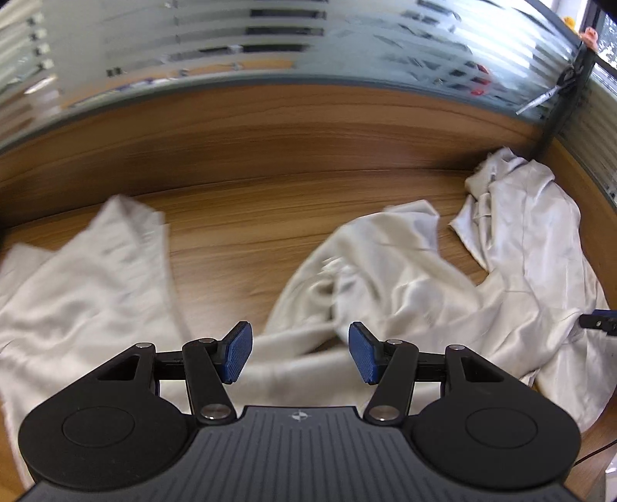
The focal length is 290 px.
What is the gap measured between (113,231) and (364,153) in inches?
13.01

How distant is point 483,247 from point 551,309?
126 mm

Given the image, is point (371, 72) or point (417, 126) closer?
point (371, 72)

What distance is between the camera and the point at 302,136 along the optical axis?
1.042 ft

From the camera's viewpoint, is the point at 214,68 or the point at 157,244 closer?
the point at 214,68

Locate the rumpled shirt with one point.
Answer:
[386, 278]

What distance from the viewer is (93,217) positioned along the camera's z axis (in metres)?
0.30

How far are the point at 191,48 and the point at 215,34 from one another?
27 millimetres

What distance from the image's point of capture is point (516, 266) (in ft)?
0.94

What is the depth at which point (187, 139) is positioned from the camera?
28.3 centimetres

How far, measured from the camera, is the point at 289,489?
0.125ft

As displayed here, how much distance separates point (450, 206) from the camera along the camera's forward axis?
0.37 m

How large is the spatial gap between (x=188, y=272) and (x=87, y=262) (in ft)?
0.43

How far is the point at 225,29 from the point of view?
0.641 ft

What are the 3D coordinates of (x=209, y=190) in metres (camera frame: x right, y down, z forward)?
(-0.122, -0.089, 0.342)

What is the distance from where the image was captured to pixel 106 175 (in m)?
0.28

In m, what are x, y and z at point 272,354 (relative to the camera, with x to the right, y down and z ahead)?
(-0.029, 0.078, 0.234)

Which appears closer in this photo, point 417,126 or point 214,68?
point 214,68
